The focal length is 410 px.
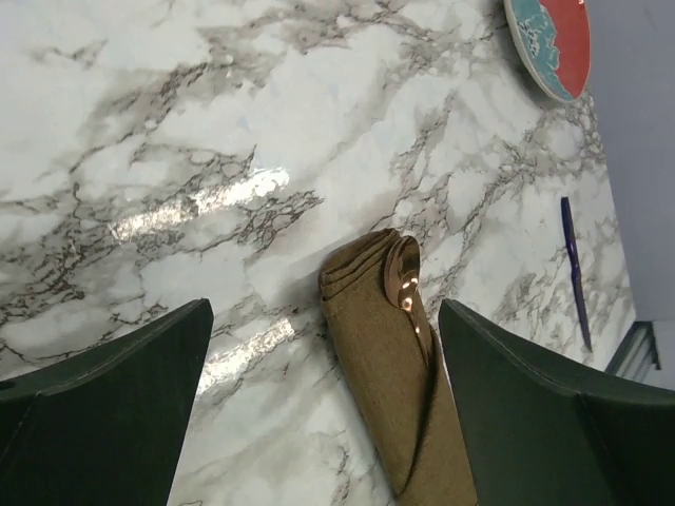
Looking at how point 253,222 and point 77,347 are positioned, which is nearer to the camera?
point 77,347

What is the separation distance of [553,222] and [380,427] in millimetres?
367

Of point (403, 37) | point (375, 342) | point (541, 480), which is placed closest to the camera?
point (541, 480)

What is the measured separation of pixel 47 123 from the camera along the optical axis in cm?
18.6

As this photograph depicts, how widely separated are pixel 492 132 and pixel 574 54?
0.223m

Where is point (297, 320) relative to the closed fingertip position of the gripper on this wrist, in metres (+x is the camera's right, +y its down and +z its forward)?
(-0.021, 0.022, 0.117)

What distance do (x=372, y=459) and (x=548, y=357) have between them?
243mm

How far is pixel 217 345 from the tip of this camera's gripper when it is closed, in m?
0.108

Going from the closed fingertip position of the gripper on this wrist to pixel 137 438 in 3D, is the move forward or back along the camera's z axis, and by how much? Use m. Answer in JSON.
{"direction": "back", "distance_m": 0.051}

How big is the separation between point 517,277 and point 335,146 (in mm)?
266

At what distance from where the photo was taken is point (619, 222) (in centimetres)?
67.4

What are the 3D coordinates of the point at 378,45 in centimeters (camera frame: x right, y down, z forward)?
(3.0, -16.8, 32.6)

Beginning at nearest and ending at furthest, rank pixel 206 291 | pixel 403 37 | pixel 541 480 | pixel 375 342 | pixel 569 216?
pixel 541 480 → pixel 206 291 → pixel 375 342 → pixel 403 37 → pixel 569 216

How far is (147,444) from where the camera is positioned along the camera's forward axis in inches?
4.05

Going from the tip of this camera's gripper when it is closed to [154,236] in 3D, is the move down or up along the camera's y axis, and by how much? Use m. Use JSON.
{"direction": "up", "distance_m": 0.030}

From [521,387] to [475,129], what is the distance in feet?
1.219

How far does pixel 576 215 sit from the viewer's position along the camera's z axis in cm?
55.3

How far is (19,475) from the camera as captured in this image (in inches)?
2.52

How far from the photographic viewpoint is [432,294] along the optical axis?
353 millimetres

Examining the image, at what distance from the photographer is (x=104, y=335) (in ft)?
0.644

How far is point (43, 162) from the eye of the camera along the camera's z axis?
0.184 m

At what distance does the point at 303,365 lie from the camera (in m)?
0.267

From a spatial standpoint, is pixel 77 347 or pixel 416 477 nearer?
pixel 77 347

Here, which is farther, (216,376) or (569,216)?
(569,216)

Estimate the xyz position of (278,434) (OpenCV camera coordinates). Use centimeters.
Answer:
(-3.8, 10.9, 25.3)

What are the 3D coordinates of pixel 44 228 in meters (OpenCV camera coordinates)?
(-0.133, -0.013, 0.183)

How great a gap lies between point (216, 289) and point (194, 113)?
0.099 m
